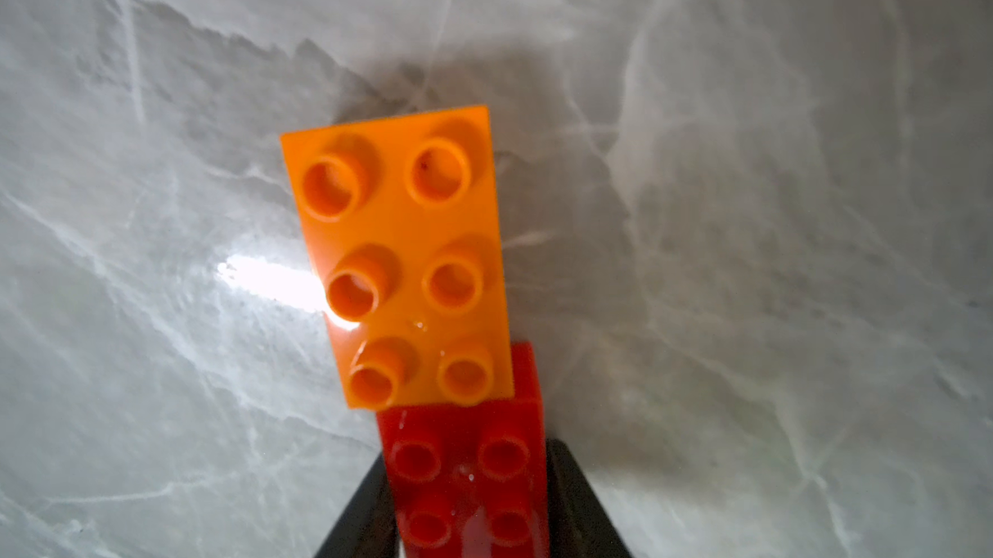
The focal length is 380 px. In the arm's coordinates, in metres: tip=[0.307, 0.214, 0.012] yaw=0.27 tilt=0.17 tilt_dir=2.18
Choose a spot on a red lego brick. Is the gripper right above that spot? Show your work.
Red lego brick: at (466, 458)
Where the gripper would land: (464, 468)
Offset right in the picture ~ 0.001 m
Offset up in the picture ~ 0.016 m
Picture right, in the arm's axes = (cos(yaw), sin(yaw)) = (cos(0.27), sin(0.27)) = (0.964, 0.267)
Picture up, in the arm's axes = (-sin(yaw), cos(yaw)) = (-0.267, 0.964)
Move = offset right * picture right + offset up * picture up = 0.001 * (0.964, 0.267) + 0.016 * (-0.267, 0.964) = (-0.003, 0.016) m
Goal = tip + move = (0.307, 0.214) + (-0.003, 0.016) = (0.304, 0.230) m
Distance to move = sqrt((-0.003)**2 + 0.016**2) = 0.016 m
Lined up (within 0.02 m)? 0.016 < 0.02, so yes
